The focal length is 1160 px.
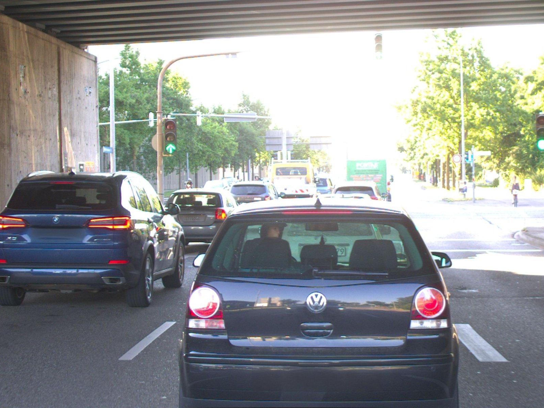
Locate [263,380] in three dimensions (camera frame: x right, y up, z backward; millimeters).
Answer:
(-45, -911, -6042)

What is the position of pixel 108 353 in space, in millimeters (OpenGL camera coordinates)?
(-1511, -1370, -10808)

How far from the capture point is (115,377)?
30.8 ft

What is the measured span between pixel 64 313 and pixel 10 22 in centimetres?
988

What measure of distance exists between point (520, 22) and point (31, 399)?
21251 mm

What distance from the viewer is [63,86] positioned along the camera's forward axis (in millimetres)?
26116

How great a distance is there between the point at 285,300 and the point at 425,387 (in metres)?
0.85

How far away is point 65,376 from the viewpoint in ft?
31.6

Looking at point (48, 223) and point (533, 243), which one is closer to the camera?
point (48, 223)

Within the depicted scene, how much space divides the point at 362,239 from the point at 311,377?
79 cm

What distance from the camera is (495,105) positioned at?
79039mm

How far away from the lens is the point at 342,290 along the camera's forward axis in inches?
239

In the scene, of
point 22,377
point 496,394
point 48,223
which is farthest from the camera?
point 48,223

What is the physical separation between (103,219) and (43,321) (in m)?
1.38

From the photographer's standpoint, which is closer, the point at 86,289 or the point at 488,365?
the point at 488,365

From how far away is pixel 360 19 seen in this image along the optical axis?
26312 mm

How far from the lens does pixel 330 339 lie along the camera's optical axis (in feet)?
19.7

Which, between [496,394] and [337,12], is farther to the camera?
[337,12]

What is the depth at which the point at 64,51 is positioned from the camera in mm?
26193

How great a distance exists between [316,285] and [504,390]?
3280mm

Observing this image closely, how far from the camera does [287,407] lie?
5.97 meters

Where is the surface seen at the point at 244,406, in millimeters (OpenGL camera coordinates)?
(-141, -1046, -6058)

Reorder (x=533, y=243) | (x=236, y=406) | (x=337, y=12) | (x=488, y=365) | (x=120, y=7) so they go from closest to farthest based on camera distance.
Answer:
(x=236, y=406)
(x=488, y=365)
(x=120, y=7)
(x=337, y=12)
(x=533, y=243)
